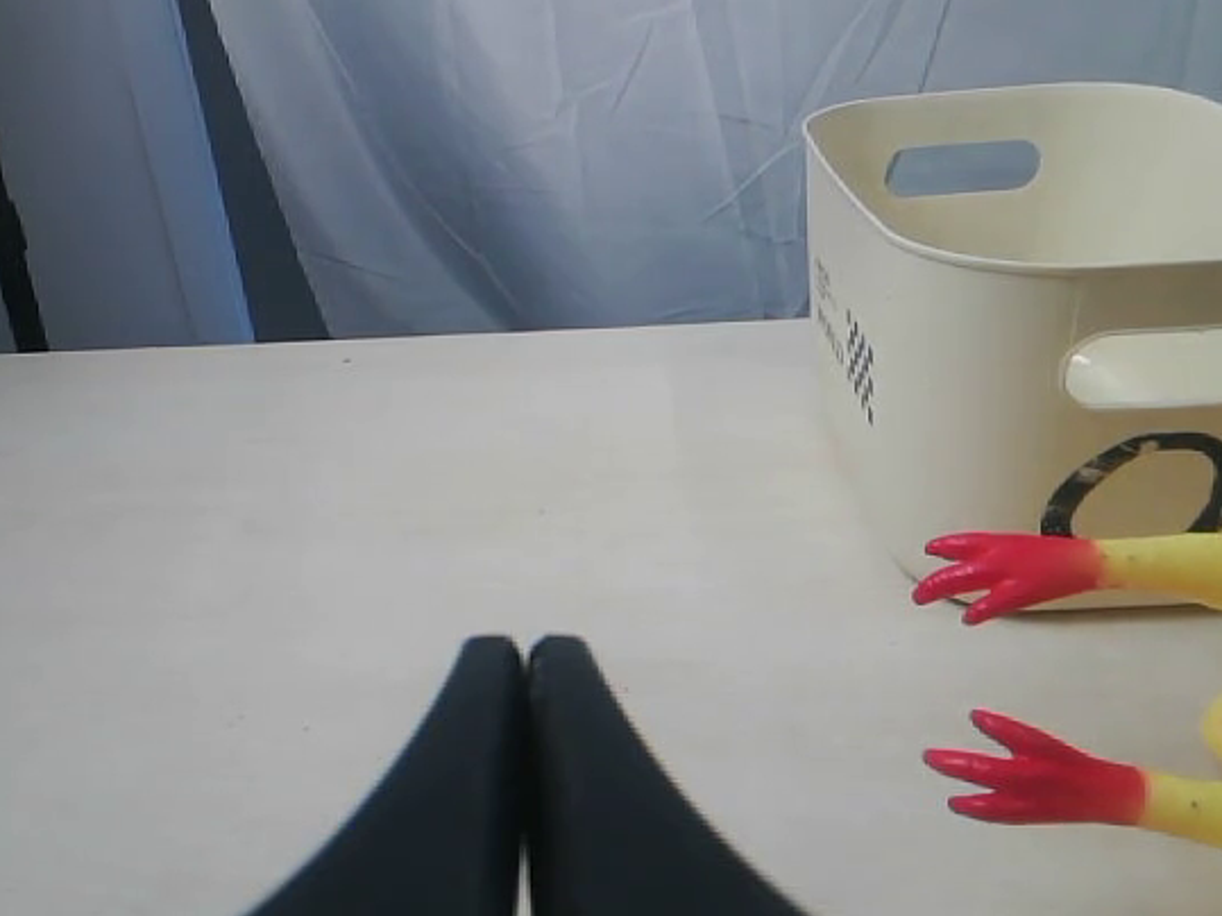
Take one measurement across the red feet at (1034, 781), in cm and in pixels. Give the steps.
True span ≈ 2.0 cm
Edges: (1020, 824), (1049, 738)
Apparent span = √((1049 − 1020)² + (824 − 738)²) = 91 px
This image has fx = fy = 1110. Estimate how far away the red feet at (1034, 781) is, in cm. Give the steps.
Distance from the camera = focal length × true span ÷ apparent span = 1110 × 2.0 ÷ 91 = 24.4 cm
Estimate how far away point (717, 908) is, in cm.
6.9
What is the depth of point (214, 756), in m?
0.395
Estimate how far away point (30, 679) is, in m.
0.441
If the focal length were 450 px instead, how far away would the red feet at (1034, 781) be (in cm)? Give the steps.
Distance from the camera = focal length × true span ÷ apparent span = 450 × 2.0 ÷ 91 = 9.9 cm
